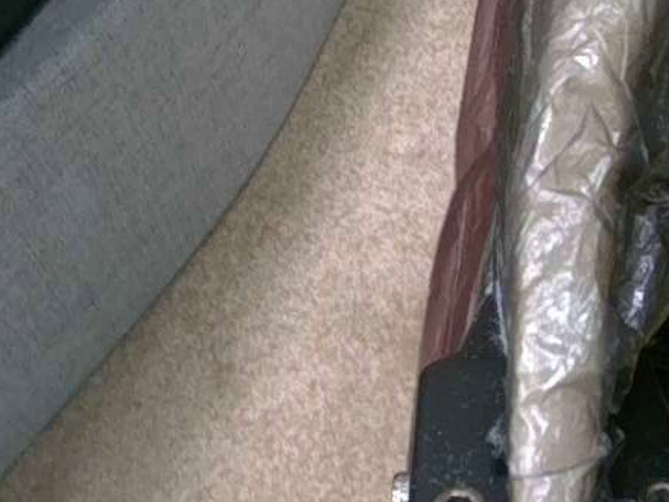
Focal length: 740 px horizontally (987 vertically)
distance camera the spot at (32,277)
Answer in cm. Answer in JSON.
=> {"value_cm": 52.2}
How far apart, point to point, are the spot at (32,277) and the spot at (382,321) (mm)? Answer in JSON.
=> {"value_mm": 234}
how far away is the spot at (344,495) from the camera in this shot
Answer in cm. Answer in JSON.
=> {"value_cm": 50.0}
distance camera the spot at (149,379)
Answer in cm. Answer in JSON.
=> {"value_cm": 57.8}
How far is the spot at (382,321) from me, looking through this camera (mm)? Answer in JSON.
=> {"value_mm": 555}
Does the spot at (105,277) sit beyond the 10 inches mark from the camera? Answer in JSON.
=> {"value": true}
